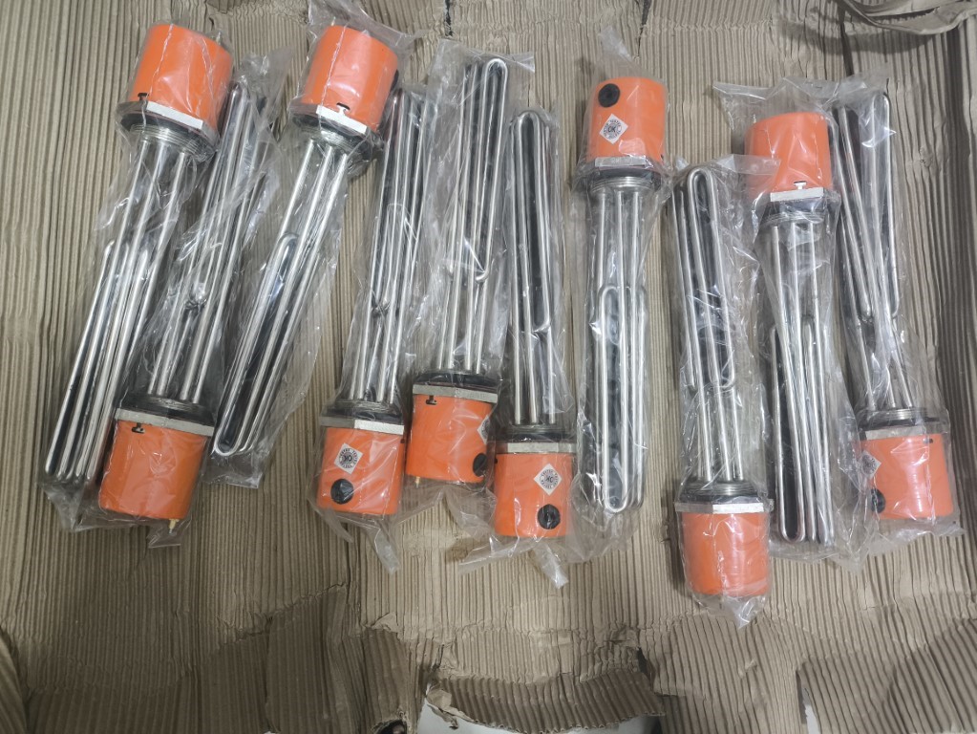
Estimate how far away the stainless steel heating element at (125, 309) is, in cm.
63.4
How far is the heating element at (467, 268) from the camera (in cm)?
67.4
